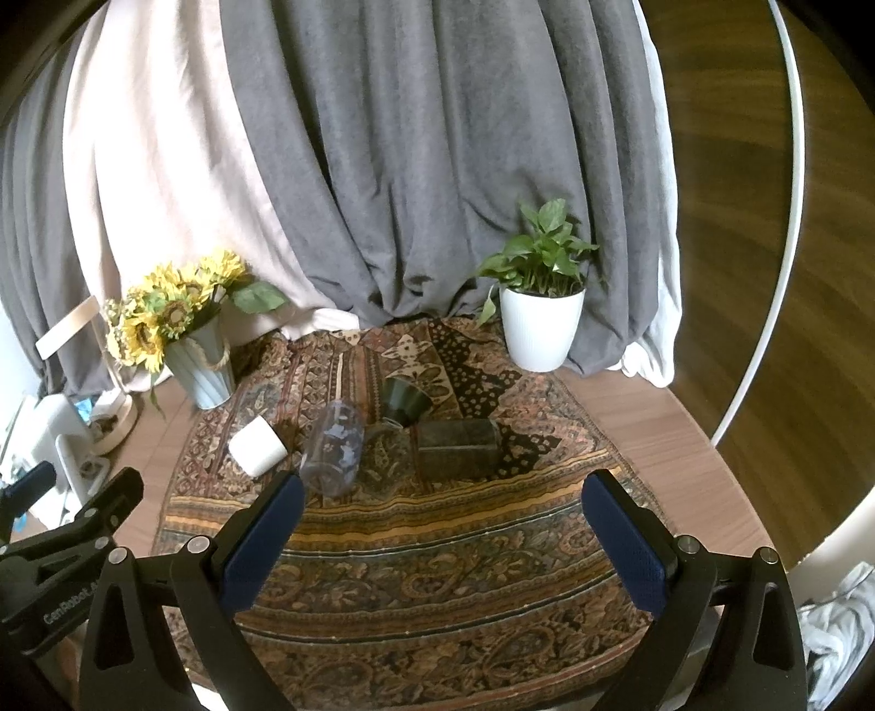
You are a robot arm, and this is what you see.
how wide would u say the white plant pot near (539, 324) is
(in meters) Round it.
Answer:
around 0.12 m
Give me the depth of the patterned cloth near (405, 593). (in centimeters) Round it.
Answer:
around 28 cm
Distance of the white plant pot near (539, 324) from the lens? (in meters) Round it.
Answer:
around 0.49 m
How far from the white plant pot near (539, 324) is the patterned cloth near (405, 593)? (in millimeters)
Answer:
around 404 mm
